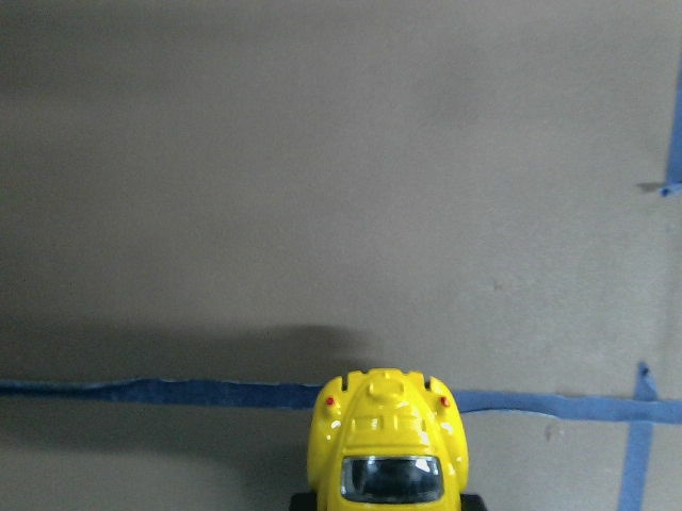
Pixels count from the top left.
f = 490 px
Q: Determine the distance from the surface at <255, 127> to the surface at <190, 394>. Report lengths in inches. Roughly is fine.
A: Roughly 4 inches.
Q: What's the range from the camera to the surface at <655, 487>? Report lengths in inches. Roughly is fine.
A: Approximately 8 inches.
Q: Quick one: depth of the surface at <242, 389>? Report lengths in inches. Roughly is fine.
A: About 7 inches.
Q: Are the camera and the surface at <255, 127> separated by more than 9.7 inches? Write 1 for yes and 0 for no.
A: 0
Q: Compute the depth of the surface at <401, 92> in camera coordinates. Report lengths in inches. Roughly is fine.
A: Roughly 7 inches.
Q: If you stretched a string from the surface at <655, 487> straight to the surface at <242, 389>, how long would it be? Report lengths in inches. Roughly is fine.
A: The distance is about 7 inches.
